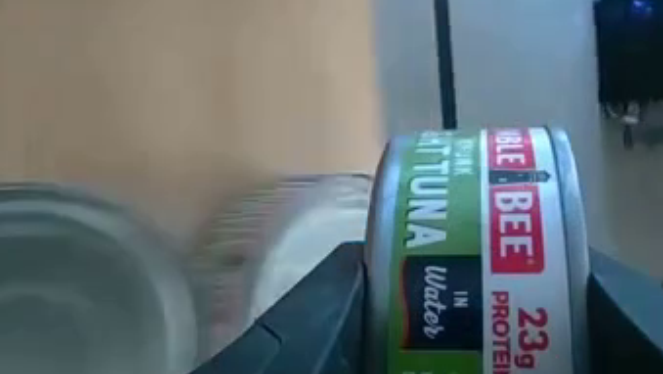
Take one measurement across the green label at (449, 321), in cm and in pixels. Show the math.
True size ≈ 1.2 cm
Edge pixels: (390, 321), (482, 321)
Size in the image = 482 - 390 = 92 px
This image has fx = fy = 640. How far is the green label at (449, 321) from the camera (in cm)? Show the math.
Distance from the camera = focal length * true size / size in the image = 640 * 1.2 / 92 = 8.3 cm
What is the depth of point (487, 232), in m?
0.090
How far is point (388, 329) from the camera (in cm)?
8.4
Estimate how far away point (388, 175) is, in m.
0.101
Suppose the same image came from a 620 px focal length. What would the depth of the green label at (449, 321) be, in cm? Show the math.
Distance from the camera = focal length * true size / size in the image = 620 * 1.2 / 92 = 8.1 cm
